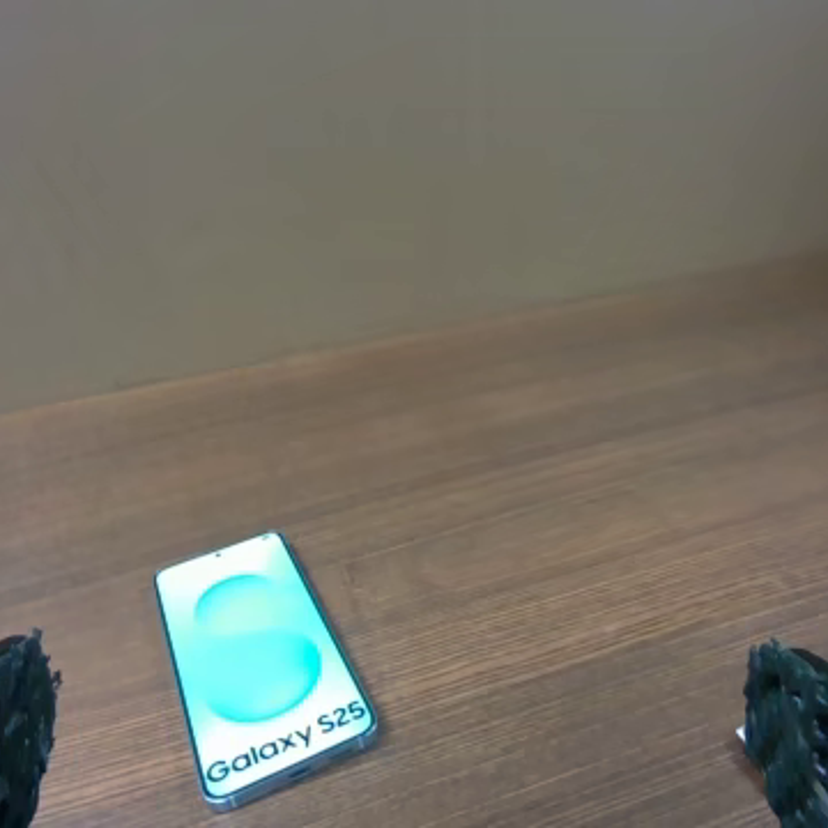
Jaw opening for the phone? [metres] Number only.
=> 0.068
